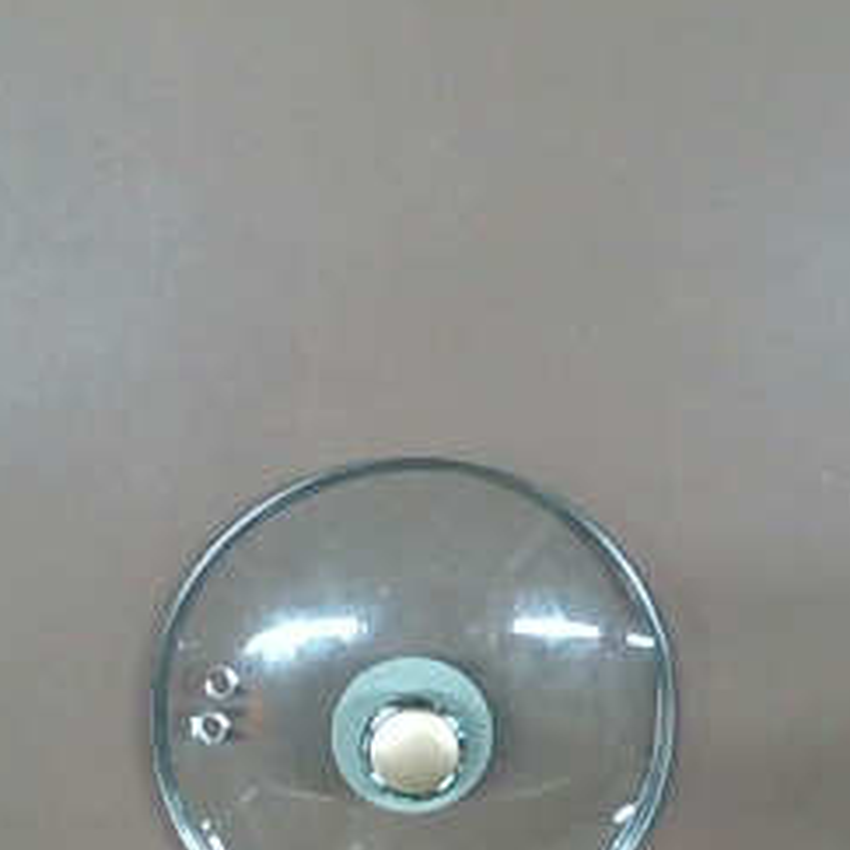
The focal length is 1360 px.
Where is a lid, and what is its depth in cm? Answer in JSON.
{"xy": [418, 711], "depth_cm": 57.2}
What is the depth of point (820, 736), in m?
0.638
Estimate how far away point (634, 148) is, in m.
0.596
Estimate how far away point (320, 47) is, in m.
0.586
